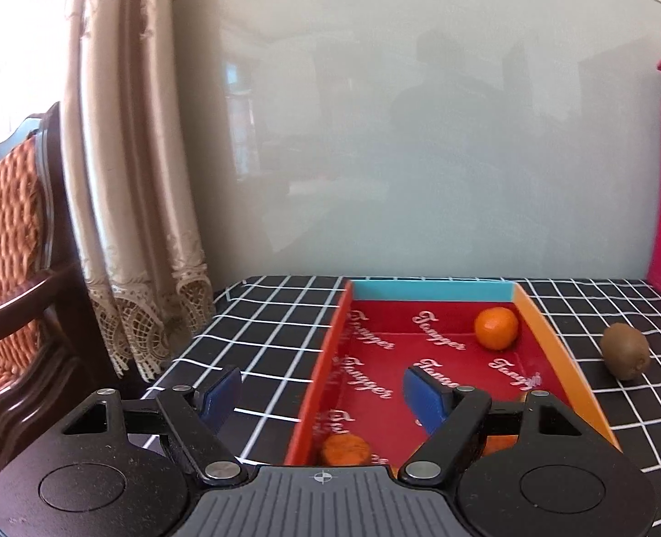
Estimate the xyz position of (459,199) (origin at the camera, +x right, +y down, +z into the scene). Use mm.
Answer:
(195, -106, 485)

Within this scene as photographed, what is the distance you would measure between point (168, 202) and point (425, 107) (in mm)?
421

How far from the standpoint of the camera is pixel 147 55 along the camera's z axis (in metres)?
0.408

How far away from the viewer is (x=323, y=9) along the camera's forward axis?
42.4cm

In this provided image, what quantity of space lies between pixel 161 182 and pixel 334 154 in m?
0.277

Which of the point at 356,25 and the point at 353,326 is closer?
the point at 353,326

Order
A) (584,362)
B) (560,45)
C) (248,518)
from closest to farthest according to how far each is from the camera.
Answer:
(248,518)
(584,362)
(560,45)

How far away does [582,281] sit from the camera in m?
0.428

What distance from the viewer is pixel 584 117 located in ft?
1.270

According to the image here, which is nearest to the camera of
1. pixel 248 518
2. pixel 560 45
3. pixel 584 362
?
pixel 248 518

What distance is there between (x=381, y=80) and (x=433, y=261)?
11.54 inches

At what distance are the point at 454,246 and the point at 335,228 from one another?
19.1cm

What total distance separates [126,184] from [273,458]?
0.443 m

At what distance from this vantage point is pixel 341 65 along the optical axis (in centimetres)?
45.4

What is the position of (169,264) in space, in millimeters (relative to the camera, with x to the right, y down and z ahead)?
(-276, -10, 540)

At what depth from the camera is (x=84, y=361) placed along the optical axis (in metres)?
0.523

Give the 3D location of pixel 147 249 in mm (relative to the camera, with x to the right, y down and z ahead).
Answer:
(-297, -35, 501)

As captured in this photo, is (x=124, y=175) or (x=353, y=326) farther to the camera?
(x=124, y=175)

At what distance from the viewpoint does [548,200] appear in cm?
44.8

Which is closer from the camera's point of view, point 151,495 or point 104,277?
point 151,495

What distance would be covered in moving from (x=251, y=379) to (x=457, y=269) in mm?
370

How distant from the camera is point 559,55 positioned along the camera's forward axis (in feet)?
1.192

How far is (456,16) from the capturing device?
0.386 metres
